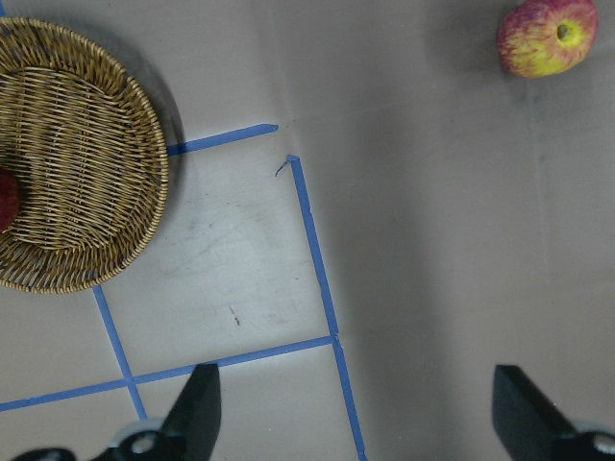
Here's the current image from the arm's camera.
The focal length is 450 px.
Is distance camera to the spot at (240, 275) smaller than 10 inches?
Nope

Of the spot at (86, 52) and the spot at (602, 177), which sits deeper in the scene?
spot at (602, 177)

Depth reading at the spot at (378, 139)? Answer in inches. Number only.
17.5

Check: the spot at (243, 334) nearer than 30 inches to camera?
Yep

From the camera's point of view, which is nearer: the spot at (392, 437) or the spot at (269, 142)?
spot at (269, 142)

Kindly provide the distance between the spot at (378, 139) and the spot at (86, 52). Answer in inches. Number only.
10.9

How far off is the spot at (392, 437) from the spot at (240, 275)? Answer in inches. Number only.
10.7

